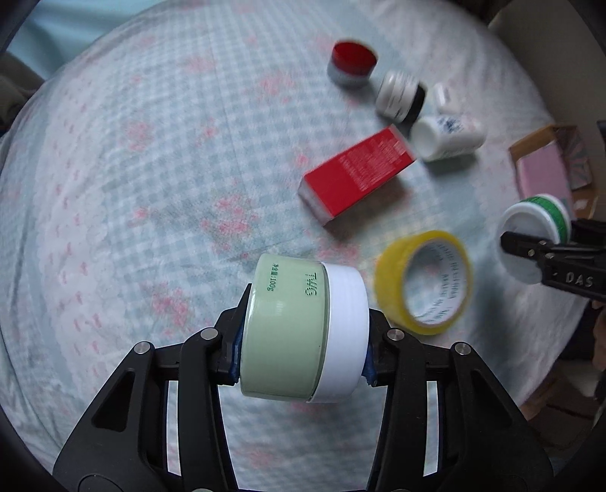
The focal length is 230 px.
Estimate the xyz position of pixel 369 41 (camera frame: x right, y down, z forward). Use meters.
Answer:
(0.097, -0.284, 0.252)

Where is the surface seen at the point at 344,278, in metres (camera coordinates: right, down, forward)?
(0.017, 0.020, 0.096)

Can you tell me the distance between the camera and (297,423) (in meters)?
0.179

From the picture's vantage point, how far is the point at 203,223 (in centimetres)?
19.9

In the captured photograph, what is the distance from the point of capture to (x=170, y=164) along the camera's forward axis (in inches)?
7.86

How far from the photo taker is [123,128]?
0.196 meters

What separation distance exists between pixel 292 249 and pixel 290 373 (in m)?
0.140

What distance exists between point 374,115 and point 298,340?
0.249m

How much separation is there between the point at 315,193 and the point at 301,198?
1.47 inches

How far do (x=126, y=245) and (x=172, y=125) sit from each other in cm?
13.5

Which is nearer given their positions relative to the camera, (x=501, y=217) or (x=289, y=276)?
(x=289, y=276)

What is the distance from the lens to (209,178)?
8.01 inches

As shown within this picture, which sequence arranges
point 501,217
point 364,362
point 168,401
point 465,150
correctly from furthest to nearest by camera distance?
point 501,217, point 465,150, point 168,401, point 364,362

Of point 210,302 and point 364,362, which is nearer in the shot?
point 364,362

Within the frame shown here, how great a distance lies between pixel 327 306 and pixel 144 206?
0.680 feet

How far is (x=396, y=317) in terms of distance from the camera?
0.583 ft

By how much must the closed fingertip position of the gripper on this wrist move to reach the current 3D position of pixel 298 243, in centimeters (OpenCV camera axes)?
(-0.5, -2.4, 7.7)

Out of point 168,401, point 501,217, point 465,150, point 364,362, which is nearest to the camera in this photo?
point 364,362

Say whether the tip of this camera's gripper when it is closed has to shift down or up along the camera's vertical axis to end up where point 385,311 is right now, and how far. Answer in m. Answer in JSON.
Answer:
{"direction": "down", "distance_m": 0.038}

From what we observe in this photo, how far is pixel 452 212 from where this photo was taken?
0.760 ft

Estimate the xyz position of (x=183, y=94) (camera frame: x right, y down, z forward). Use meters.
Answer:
(-0.139, -0.159, 0.209)

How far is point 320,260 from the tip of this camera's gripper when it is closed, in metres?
0.080

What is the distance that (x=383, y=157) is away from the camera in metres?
0.188

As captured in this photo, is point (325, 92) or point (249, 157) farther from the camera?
point (325, 92)

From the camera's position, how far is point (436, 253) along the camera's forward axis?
8.24 inches

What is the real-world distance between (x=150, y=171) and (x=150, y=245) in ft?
0.248

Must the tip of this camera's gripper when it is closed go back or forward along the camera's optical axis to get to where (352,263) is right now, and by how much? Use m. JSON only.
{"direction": "forward", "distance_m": 0.080}
